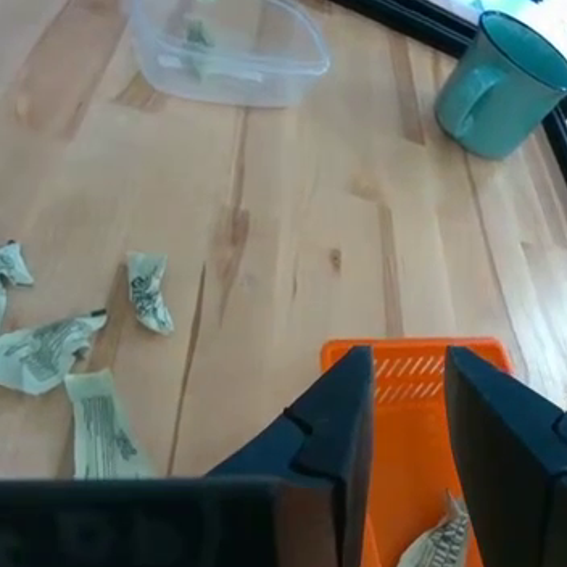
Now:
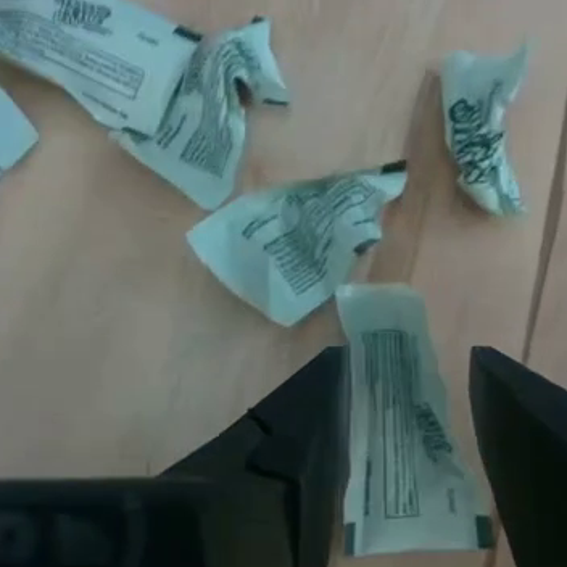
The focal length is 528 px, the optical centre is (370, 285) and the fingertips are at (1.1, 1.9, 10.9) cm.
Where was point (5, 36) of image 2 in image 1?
out of view
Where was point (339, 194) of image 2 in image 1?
[64, 328]
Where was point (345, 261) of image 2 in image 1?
[69, 361]
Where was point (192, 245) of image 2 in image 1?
out of view
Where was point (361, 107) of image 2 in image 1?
[79, 283]
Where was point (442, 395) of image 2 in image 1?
[130, 426]
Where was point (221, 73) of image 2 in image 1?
out of view
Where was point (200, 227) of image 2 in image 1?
out of view
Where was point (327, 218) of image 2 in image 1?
[58, 341]
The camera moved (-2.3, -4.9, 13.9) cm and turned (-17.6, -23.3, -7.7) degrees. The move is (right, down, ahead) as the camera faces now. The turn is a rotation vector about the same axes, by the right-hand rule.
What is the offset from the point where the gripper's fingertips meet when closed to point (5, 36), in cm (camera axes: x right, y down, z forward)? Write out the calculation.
Match in image 1: out of view, so can't triangulate
Depth ≈ 12.4 cm
Right of the camera = (x − centre x) × depth / focal length = (5 − 370) × 12.4 / 528 = -8.6 cm
Down from the camera = (y − centre y) × depth / focal length = (36 − 285) × 12.4 / 528 = -5.8 cm
Offset = (right, down, depth) − fingertips = (-8.6, -5.8, 12.4) − (1.1, 1.9, 10.9) = (-9.7, -7.7, 1.5) cm
If I closed now, would that point be between the fingertips? no
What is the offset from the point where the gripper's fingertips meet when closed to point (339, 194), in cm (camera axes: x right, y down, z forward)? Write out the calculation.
Match in image 1: (64, 328)
Lens distortion: small
Without the rotation = (64, 328) rotated by (17.6, 23.3, 7.7) degrees = (311, 143)
Shift in y = 143 − 194 = -51 px
Pixels from centre = 143 − 285 = -142 px
Depth = (focal length × move down − pixels from centre × move ahead) / shift = (528 × (-4.9) − (-142) × 13.9) / (-51) = (-2587.2 − (-1973.8)) / (-51) = -613.4 / (-51) = 12.0 cm
Right of the camera = (x − centre x) × depth / focal length = (339 − 370) × 12.0 / 528 = -0.7 cm
Down from the camera = (y − centre y) × depth / focal length = (194 − 285) × 12.0 / 528 = -2.1 cm
Offset = (right, down, depth) − fingertips = (-0.7, -2.1, 12.0) − (1.1, 1.9, 10.9) = (-1.8, -4.0, 1.1) cm
If I closed now, would that point be between the fingertips? no
